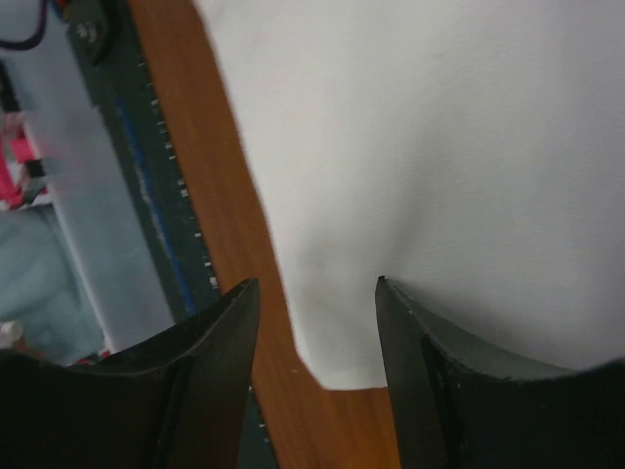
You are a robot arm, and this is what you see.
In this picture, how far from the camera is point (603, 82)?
Depth: 3.3 inches.
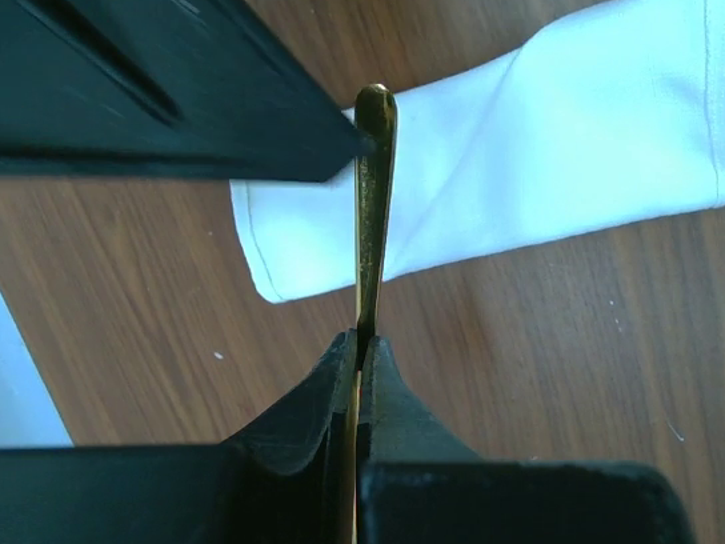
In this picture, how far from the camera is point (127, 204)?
Depth: 14.1 inches.
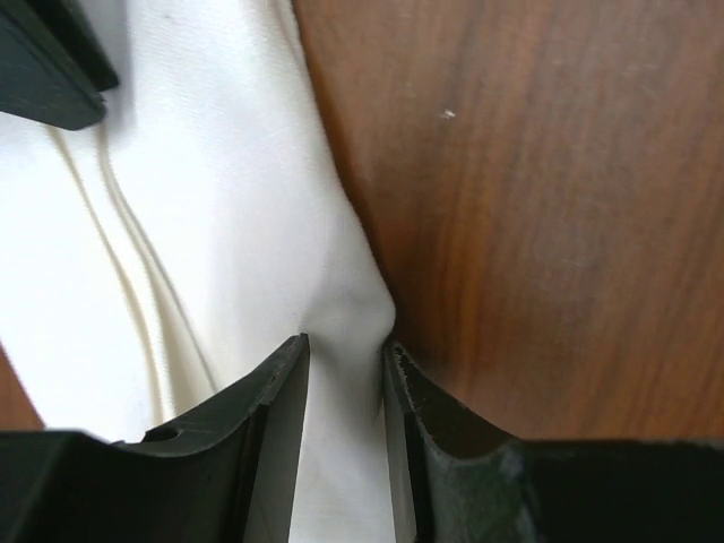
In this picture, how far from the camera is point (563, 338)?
Depth: 5.4 inches.
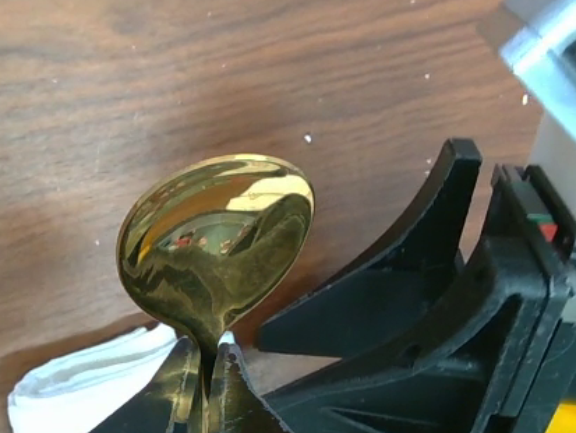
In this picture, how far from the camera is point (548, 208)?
Depth: 6.9 inches.
